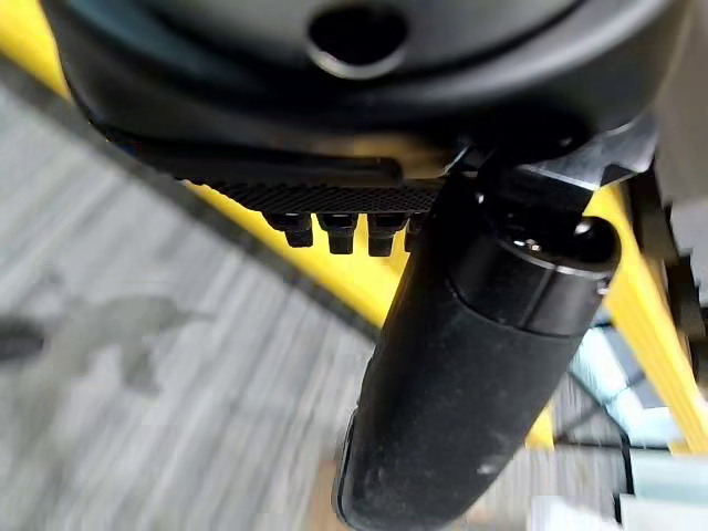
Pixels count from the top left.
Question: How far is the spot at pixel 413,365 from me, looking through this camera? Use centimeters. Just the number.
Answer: 6.6

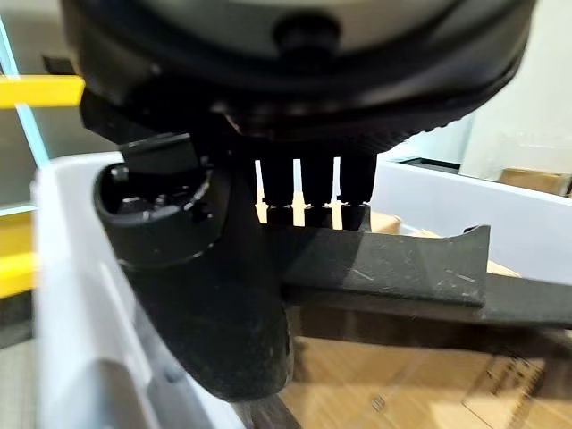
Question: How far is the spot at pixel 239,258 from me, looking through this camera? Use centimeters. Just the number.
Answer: 6.4

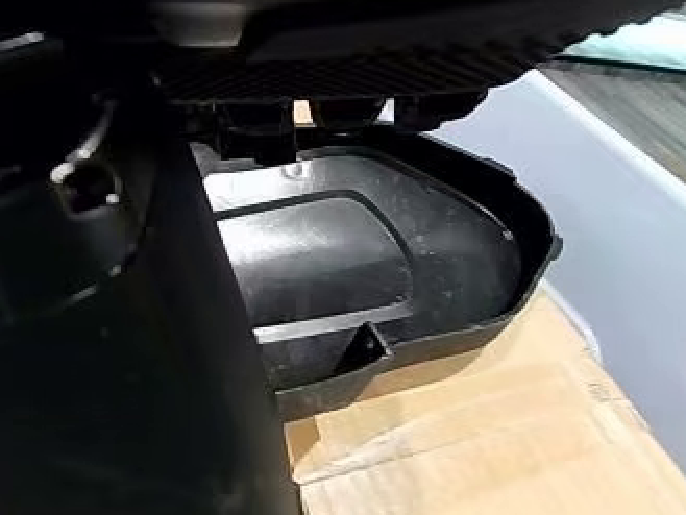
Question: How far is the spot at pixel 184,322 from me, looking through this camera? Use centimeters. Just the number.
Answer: 6.6

